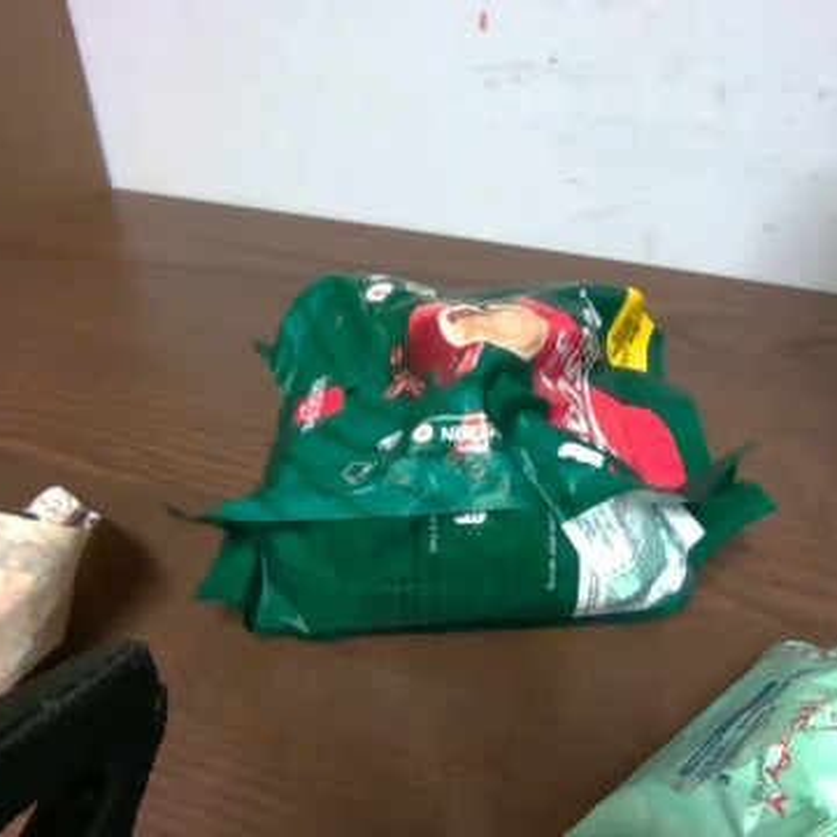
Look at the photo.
> To place a caption next to the pale green packet at <833, 724> outside the gap between the pale green packet at <833, 724> and the gripper, should it sit to the left or right of the pale green packet at <833, 724>?
Options: right | left
right
> Is the gripper's horizontal pixel coordinate larger or smaller than the pale green packet at <833, 724>'s, when x is measured from the left edge of the camera image?
Options: larger | smaller
smaller
